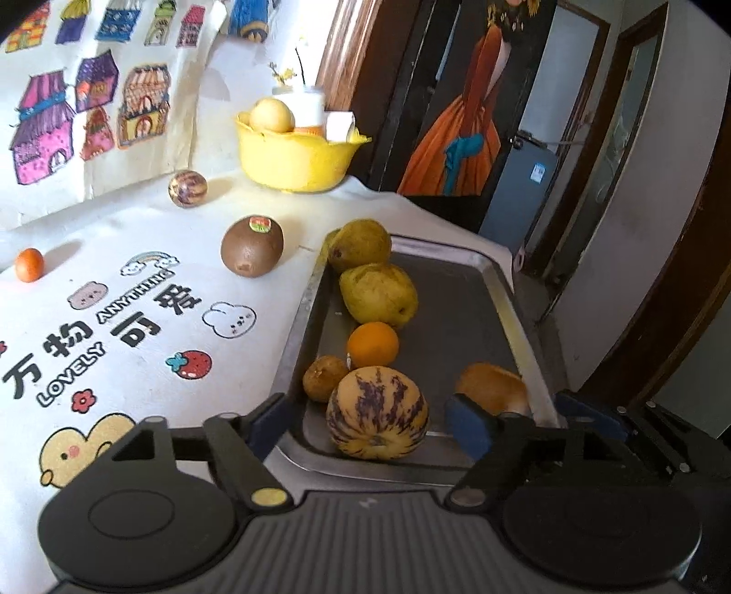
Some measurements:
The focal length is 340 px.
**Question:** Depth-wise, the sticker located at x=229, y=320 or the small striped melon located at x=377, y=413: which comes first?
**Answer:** The small striped melon.

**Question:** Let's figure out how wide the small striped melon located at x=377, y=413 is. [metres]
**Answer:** 0.050 m.

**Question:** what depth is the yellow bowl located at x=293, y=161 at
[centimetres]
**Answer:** 41.5 cm.

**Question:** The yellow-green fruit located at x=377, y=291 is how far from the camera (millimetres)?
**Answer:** 244 mm.

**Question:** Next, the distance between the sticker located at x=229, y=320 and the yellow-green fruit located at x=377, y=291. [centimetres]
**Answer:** 11.2 cm.

